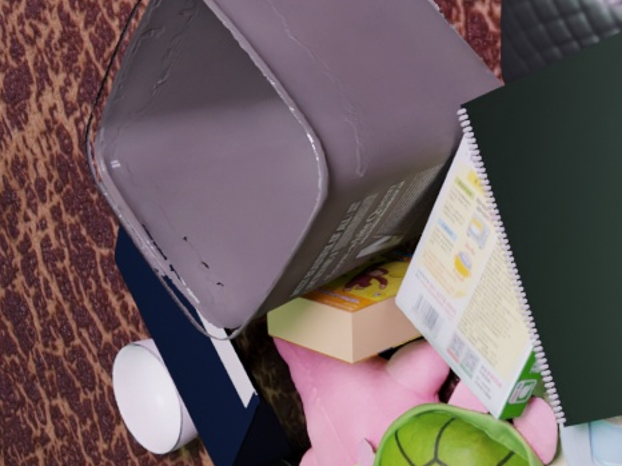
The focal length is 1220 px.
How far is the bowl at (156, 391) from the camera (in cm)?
120.3
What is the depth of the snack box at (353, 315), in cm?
93.3
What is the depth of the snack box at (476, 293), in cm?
80.4
